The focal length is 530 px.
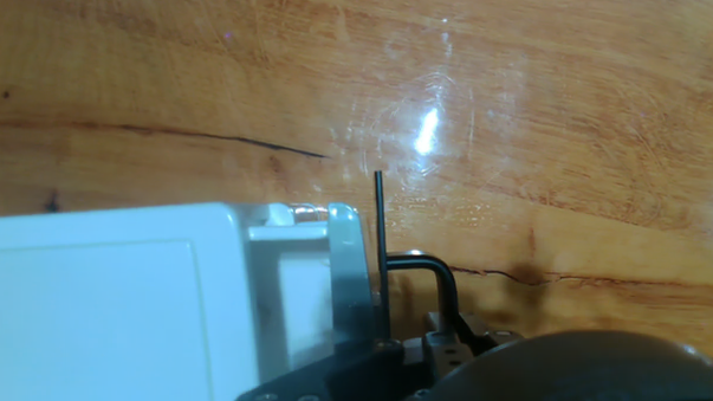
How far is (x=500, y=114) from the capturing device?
365mm

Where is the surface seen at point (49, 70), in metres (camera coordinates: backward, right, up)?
(-0.383, -0.218, 0.092)

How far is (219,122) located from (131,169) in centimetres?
7.0

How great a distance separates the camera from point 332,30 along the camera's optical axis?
0.372 m

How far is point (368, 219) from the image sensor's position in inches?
14.52

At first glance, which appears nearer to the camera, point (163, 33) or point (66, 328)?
point (66, 328)

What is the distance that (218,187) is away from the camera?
0.375 m

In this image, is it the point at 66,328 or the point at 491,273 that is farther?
the point at 491,273

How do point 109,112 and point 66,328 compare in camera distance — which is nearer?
point 66,328

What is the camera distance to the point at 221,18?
14.83 inches

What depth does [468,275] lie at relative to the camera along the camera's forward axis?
0.365 m

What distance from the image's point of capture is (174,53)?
14.89 inches

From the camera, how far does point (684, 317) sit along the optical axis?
356 mm

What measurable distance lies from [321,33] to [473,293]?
0.208m

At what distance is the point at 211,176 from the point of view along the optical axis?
376 millimetres

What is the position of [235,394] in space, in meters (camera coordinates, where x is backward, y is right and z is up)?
(-0.171, -0.038, -0.062)

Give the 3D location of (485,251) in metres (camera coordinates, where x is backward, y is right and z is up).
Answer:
(-0.364, 0.088, -0.035)

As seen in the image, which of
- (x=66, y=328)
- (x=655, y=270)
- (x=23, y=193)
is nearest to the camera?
(x=66, y=328)

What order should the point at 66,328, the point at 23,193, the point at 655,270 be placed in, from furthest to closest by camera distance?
1. the point at 23,193
2. the point at 655,270
3. the point at 66,328

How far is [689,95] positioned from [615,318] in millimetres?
158

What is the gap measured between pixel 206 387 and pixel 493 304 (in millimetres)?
239

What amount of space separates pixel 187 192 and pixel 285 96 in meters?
0.096

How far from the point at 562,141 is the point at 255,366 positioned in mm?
273
